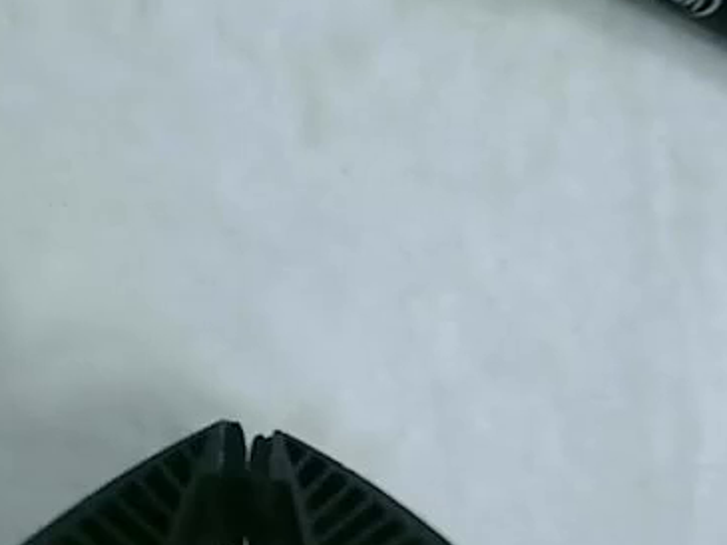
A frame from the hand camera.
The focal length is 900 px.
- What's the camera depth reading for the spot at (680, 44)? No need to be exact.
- 16 centimeters.
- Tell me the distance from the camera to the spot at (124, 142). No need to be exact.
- 15 centimeters.
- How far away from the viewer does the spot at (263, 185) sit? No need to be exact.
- 15 centimeters.
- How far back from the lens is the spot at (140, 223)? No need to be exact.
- 14 centimeters.
